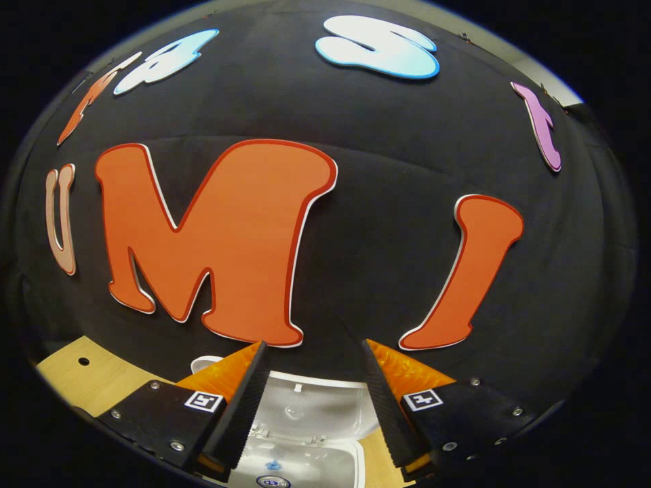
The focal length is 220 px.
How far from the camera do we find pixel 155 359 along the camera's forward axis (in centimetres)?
28.6

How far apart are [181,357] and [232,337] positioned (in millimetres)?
162

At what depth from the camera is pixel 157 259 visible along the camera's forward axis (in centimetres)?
20.8

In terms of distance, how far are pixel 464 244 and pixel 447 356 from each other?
0.248 metres

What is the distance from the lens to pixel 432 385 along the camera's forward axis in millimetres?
75

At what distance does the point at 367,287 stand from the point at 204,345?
0.867ft

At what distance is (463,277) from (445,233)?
8.0cm

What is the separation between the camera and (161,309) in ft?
0.777

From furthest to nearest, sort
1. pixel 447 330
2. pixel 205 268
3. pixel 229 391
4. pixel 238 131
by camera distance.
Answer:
pixel 447 330 > pixel 205 268 > pixel 238 131 > pixel 229 391

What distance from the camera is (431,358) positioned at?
0.299m

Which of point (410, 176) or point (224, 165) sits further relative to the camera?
point (410, 176)

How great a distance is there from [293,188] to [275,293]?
5.16 inches

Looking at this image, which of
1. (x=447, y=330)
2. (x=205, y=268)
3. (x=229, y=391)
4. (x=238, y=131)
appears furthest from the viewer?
(x=447, y=330)

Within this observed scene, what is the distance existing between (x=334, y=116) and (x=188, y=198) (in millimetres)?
182

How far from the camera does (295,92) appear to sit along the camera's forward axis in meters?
0.178

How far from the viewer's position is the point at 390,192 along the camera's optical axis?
0.213m

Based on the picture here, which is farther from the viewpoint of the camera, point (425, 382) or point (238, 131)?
point (238, 131)

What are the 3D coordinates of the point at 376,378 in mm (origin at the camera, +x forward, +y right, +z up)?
(95, 29, -83)

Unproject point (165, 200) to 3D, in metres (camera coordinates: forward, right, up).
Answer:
(0.192, -0.180, 0.058)

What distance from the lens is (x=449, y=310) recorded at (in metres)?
0.262

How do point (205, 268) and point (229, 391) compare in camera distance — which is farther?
point (205, 268)

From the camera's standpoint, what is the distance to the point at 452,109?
19.2cm

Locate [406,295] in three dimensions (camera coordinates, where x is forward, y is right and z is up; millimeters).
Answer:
(250, 102, -72)
